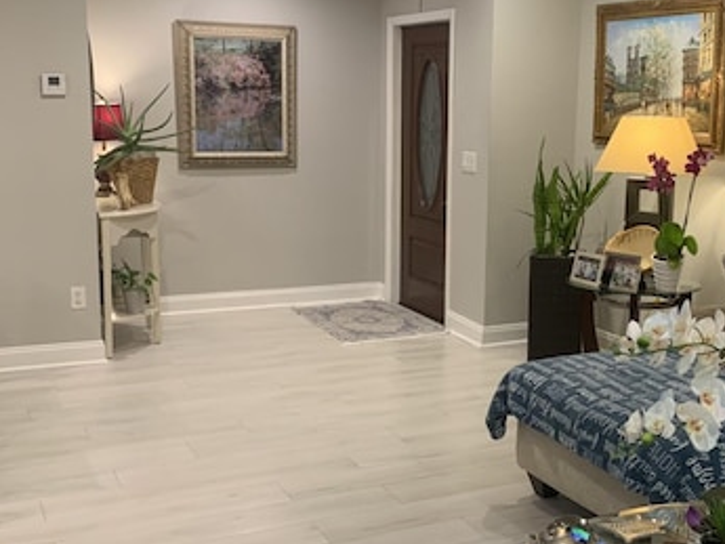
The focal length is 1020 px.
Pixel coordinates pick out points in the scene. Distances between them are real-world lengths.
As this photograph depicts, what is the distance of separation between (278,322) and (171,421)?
2002 mm

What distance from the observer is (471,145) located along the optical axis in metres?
5.93

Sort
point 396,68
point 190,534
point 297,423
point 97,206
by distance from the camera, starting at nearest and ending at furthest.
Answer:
point 190,534 → point 297,423 → point 97,206 → point 396,68

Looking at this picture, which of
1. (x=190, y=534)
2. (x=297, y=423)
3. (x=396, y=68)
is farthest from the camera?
(x=396, y=68)

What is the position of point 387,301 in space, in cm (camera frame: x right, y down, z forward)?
(18, 21, 726)

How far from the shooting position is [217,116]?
677cm

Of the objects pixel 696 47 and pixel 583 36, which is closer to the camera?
pixel 696 47

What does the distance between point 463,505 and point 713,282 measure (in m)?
2.00

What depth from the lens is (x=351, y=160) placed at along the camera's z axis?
7177mm

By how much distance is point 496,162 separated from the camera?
575 centimetres

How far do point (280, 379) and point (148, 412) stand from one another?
78 centimetres

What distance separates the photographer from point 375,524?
356 centimetres

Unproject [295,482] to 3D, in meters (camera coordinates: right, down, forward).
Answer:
(-0.25, 0.80, 3.95)

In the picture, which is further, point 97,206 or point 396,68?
point 396,68

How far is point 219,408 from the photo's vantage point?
4.86 metres

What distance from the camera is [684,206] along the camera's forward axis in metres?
5.10

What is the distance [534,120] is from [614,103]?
49 centimetres

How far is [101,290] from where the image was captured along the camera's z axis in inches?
228

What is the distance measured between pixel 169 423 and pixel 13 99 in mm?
1892

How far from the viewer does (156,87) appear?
6.60m

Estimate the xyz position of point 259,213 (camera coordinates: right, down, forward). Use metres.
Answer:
(-0.69, -0.40, 6.98)

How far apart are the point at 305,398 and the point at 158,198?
2306 mm

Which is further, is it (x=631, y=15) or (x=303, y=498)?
(x=631, y=15)
